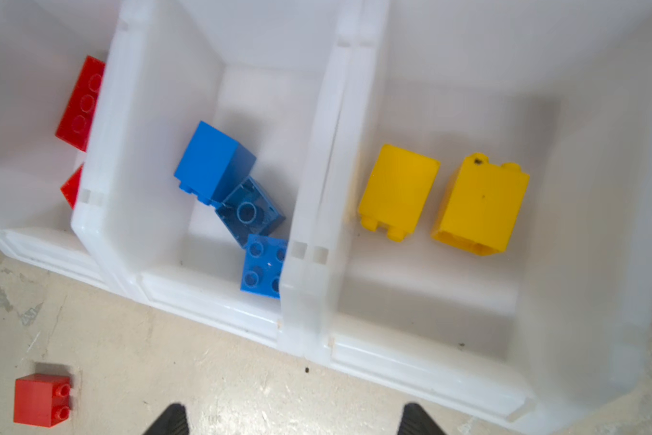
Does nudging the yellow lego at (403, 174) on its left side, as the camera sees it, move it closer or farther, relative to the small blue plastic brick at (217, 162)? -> Farther
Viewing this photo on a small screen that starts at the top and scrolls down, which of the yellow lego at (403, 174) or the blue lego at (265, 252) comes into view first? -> The yellow lego
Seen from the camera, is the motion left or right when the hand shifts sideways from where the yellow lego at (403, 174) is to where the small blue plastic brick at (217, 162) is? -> Left
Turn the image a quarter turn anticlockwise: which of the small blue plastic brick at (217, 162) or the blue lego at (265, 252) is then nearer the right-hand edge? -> The blue lego
